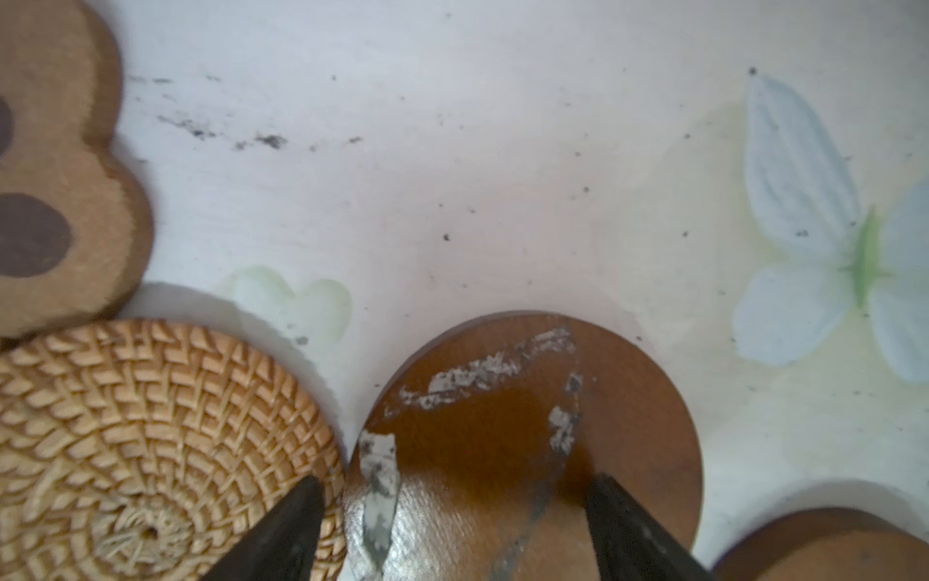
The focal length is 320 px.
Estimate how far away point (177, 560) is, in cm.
9.4
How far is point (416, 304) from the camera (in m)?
0.097
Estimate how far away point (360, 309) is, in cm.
9.6
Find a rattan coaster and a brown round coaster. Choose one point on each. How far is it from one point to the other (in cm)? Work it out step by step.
Rattan coaster: pixel (162, 432), depth: about 9.1 cm
Brown round coaster: pixel (530, 402), depth: about 9.4 cm
Offset across the image: about 10.4 cm
Depth offset = 9.4 - 9.1 = 0.3 cm
Total distance = sqrt(offset across the image^2 + depth offset^2) = sqrt(10.4^2 + 0.3^2) = 10.4 cm
